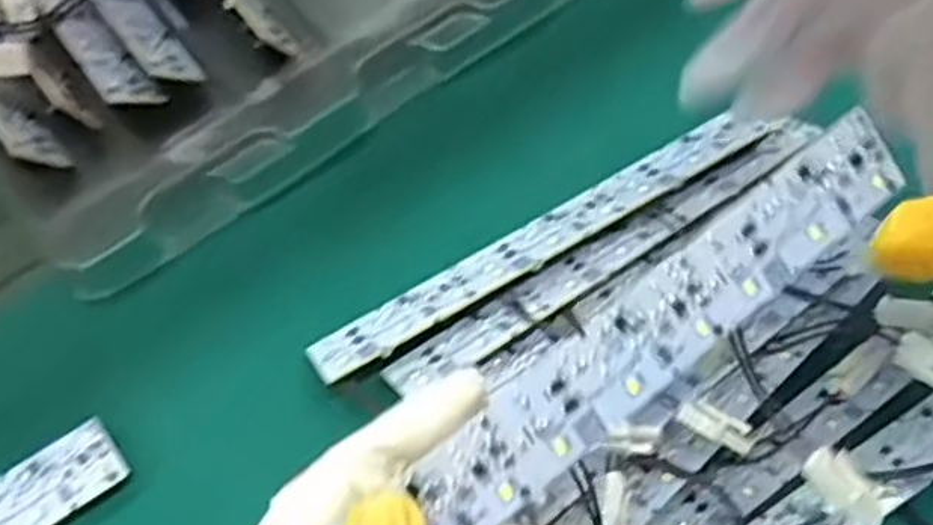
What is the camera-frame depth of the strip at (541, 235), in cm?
32.4
